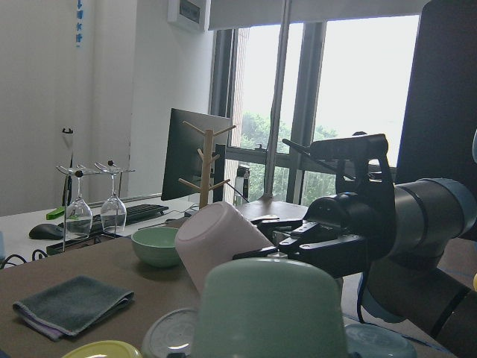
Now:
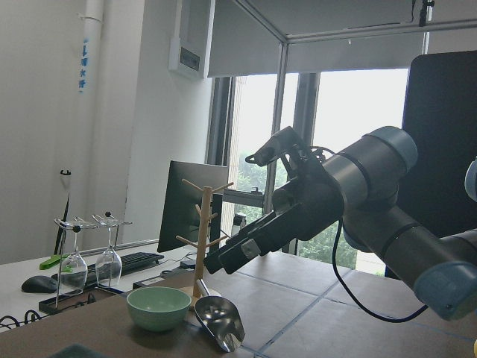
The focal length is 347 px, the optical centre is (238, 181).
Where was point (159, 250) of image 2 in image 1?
[163, 199]
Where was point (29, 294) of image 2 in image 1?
[36, 241]
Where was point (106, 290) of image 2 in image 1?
[111, 237]
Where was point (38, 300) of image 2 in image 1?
[45, 245]
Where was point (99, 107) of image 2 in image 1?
[98, 62]
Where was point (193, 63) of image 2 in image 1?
[193, 14]
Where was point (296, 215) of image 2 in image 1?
moved
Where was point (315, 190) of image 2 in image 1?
moved
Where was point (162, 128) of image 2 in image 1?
[162, 84]
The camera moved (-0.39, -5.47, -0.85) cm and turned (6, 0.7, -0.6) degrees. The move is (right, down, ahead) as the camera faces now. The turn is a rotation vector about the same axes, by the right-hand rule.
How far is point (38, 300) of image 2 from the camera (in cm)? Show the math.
In image 1: (45, 245)
Lens distortion: small
With the camera's turn undone = (45, 245) rotated by (-6, -0.7, 0.6) degrees = (34, 282)
Disparity in y = 282 - 300 = -18 px
Pixels from centre = 282 - 181 = 101 px
Depth = (focal length * move down - pixels from centre * move ahead) / disparity = (347 * (-5.47) - 101 * (-0.85)) / (-18) = (-1898.09 - (-85.85)) / (-18) = -1812.24 / (-18) = 100.7 cm
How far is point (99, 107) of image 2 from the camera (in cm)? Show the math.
In image 1: (98, 62)
Lens distortion: small
With the camera's turn undone = (98, 62) rotated by (-6, -0.7, 0.6) degrees = (98, 99)
Disparity in y = 99 - 107 = -8 px, too small to triangulate
Depth by eye ~ 257.4 cm
